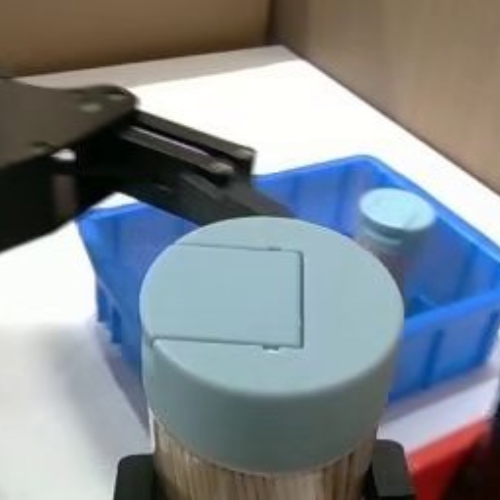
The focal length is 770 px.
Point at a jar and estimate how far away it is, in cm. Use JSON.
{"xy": [267, 432], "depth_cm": 12.1}
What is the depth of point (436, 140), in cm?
75.4
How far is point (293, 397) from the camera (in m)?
0.118
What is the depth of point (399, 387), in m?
0.471
